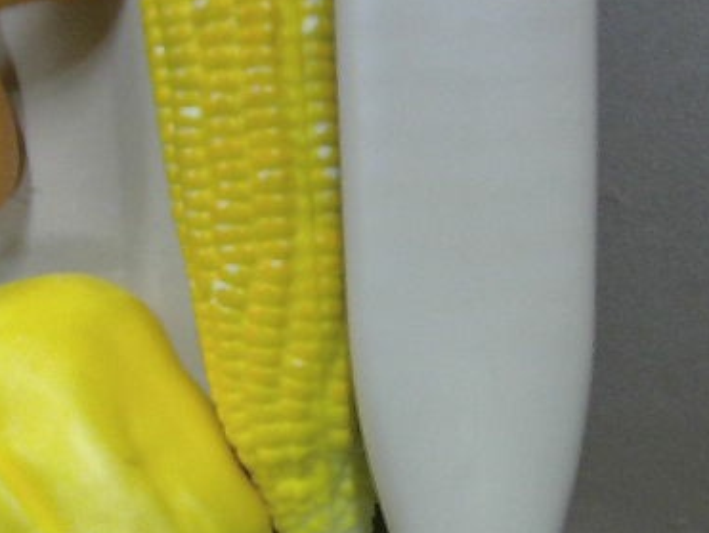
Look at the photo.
The point at (352, 211) and the point at (652, 356): which of them is farther from the lens?
A. the point at (652, 356)
B. the point at (352, 211)
A. the point at (652, 356)
The point at (459, 18) and the point at (618, 438): which of them is farther from the lens?
A. the point at (618, 438)
B. the point at (459, 18)
A. the point at (618, 438)
Quick sanity check: the point at (195, 247) more than 110 mm out from the camera?
A. Yes
B. No
A. Yes
The point at (10, 367) is less than 80 mm from camera, true?
A. Yes
B. No
B. No
What's the range from the camera to the point at (199, 386)?
A. 183 mm
B. 269 mm
A. 183 mm
Between the point at (652, 356) and the point at (459, 18), what's the distance?
A. 54 mm
B. 106 mm
B. 106 mm
